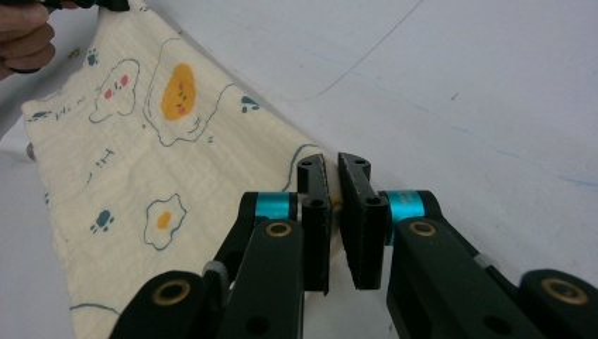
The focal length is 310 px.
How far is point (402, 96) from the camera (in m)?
0.146
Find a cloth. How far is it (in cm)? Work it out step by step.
Position in the image: (157, 141)
Endpoints: (62, 265), (221, 71)
Span in pixels = √((221 - 62)² + (265 - 71)²) = 251 px
True span ≈ 14.9 cm
Distance from the camera = focal length · true span / span in pixels = 310 · 14.9 / 251 = 18.4 cm
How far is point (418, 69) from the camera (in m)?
0.150
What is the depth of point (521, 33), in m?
0.139
